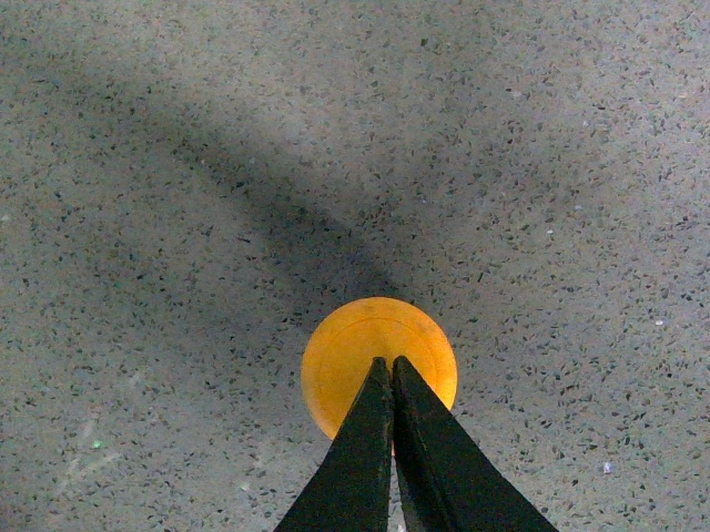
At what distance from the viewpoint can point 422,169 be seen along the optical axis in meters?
0.181

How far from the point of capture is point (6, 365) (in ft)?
0.611

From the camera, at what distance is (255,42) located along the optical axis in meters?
0.195

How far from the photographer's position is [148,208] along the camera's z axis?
7.45 inches

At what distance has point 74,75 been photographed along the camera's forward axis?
0.200 metres

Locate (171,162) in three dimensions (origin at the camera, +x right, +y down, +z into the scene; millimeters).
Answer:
(-80, -47, 191)

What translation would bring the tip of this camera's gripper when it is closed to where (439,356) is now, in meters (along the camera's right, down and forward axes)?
(0.011, -0.003, 0.001)

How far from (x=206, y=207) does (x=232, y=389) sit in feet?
0.251

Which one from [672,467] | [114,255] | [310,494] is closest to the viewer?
[310,494]

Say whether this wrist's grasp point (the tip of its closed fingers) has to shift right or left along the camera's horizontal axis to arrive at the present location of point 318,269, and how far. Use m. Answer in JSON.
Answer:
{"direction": "left", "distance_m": 0.023}

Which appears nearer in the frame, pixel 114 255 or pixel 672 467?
pixel 672 467

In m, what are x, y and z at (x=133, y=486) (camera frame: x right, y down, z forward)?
(-0.089, 0.087, 0.176)

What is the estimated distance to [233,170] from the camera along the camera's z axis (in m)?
0.188

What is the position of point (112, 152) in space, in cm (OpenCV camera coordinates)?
(-10.7, -5.3, 19.4)

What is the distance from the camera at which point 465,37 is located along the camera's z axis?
0.187 metres

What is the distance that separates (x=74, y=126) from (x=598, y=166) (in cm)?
22.6

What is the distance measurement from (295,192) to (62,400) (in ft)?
0.429

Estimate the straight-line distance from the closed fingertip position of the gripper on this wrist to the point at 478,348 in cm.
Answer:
8.1

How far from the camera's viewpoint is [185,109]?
193 mm

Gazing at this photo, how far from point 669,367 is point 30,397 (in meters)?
0.256

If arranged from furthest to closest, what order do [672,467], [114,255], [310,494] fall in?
[114,255] > [672,467] > [310,494]

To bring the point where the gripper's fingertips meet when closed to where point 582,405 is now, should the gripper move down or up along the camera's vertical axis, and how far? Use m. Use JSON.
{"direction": "down", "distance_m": 0.028}

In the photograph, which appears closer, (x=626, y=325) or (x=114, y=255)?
(x=626, y=325)

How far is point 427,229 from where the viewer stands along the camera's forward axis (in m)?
0.178

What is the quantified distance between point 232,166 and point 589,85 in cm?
15.3

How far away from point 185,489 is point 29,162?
159 millimetres
